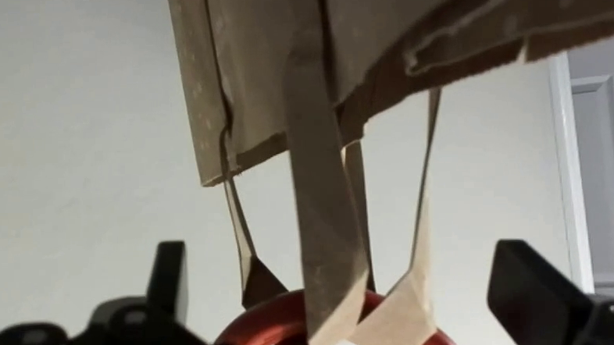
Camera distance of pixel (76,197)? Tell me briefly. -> Roughly 497 millimeters from the viewpoint.
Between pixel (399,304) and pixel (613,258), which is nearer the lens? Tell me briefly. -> pixel (399,304)
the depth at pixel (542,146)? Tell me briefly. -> Around 1046 millimeters.
